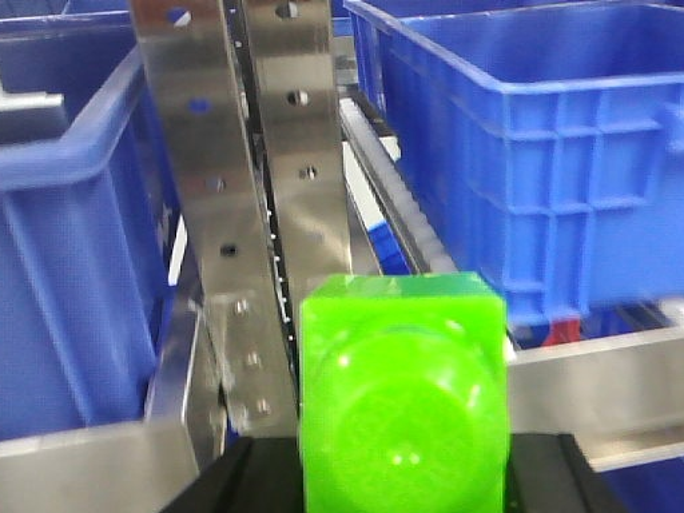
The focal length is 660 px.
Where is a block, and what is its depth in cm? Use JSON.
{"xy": [402, 402], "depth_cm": 9.2}
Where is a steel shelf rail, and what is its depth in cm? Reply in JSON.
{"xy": [676, 381], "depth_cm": 46.4}
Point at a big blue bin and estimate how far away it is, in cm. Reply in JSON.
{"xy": [623, 148], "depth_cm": 40.8}
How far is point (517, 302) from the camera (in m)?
0.447
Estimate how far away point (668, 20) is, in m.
0.689
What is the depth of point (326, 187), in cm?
45.3
